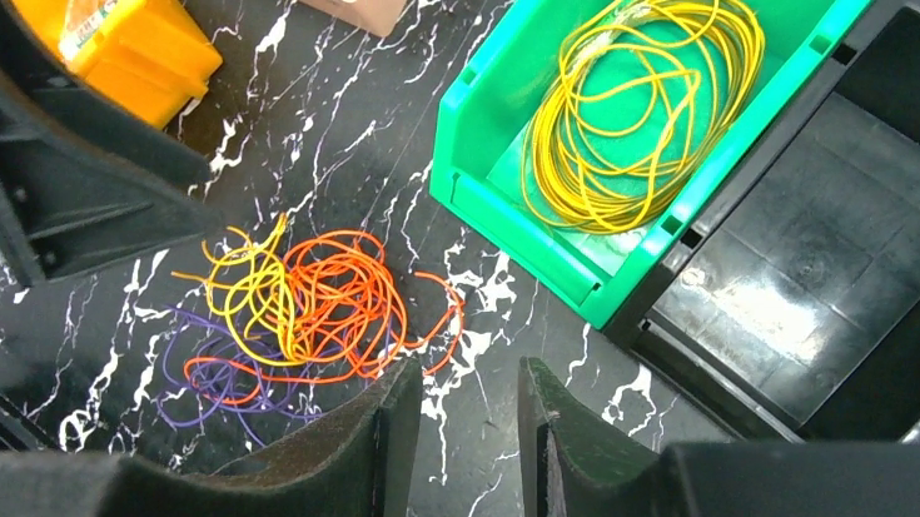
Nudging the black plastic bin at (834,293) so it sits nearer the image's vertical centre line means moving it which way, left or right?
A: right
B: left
B
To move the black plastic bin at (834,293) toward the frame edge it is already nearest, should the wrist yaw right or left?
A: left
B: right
A
